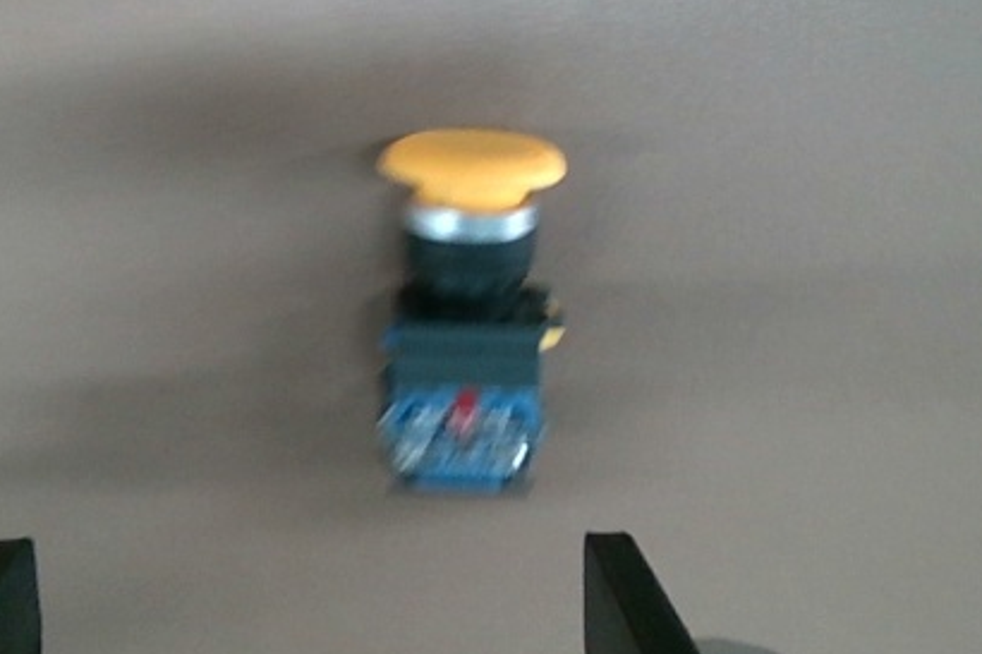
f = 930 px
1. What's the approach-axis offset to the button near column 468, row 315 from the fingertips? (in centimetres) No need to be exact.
5 cm
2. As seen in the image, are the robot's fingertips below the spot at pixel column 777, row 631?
no
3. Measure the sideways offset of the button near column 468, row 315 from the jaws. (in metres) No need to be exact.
0.03 m right
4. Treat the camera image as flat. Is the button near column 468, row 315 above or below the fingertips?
above
